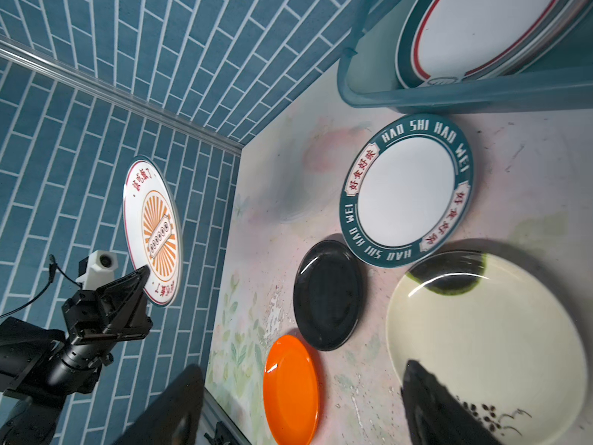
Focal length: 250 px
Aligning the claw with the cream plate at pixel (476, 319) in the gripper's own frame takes 167 mm right and 86 mm down.
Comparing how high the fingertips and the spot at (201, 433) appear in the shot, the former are higher.
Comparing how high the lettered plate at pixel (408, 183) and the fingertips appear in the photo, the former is higher.
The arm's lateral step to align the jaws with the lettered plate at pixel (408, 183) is 146 mm right.
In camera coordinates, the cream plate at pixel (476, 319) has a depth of 233 mm.
